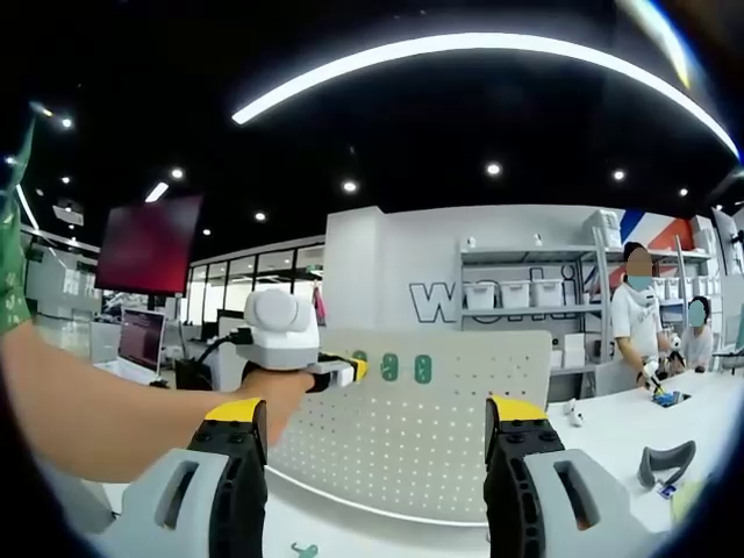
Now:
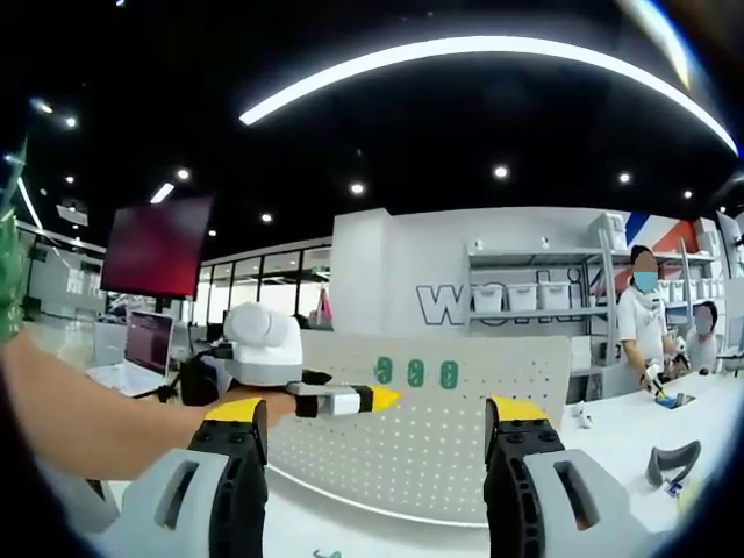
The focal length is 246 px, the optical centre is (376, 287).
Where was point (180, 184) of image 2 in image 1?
[174, 183]
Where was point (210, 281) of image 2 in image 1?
[206, 280]
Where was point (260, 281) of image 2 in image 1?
[255, 280]
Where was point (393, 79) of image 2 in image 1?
[385, 77]
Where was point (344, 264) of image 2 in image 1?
[338, 262]
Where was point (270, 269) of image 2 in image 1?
[264, 267]
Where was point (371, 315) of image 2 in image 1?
[364, 313]
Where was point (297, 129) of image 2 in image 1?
[290, 128]
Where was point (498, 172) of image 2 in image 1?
[490, 169]
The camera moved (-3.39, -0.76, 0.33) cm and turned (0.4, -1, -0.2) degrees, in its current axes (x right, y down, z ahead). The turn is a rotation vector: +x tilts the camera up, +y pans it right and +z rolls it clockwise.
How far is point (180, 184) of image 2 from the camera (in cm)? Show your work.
Same point in image 1: (174, 183)
Lens distortion: too large to triangulate
Depth ≈ 257.3 cm
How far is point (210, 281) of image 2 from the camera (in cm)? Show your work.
Same point in image 1: (206, 280)
Lens distortion: too large to triangulate
Depth ≈ 531.0 cm
